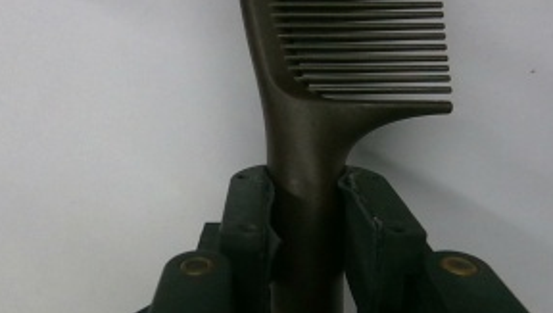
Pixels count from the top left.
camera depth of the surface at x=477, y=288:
6 centimeters
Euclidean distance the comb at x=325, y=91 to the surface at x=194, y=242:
7 centimeters
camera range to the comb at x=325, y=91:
8 centimeters
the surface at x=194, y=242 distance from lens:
13 centimeters
